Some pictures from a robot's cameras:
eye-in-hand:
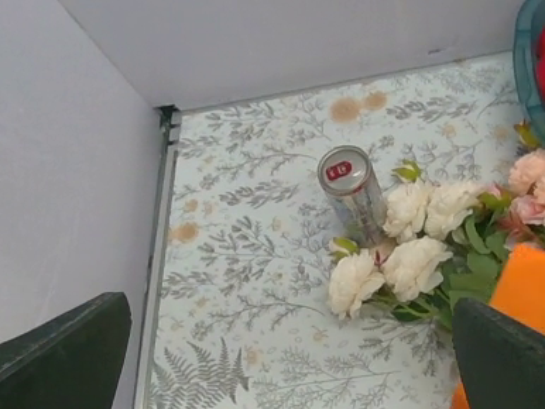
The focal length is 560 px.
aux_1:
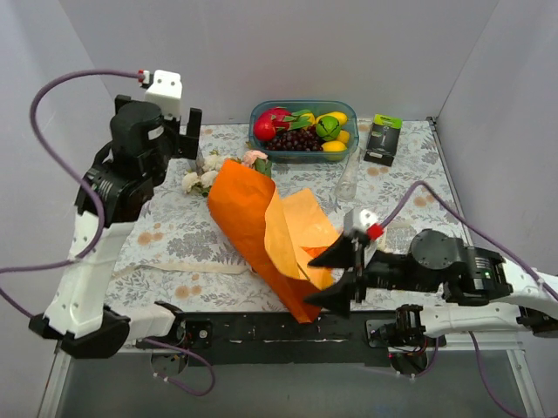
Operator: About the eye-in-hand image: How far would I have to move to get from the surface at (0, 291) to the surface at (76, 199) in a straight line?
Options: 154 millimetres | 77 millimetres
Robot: 154 millimetres
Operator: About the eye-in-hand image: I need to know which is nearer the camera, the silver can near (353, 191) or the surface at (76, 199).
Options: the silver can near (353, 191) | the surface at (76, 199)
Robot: the silver can near (353, 191)
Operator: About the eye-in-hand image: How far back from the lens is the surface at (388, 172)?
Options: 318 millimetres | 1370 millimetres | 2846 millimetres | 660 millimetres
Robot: 660 millimetres
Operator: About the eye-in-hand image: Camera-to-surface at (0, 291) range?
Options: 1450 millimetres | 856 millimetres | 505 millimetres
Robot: 505 millimetres
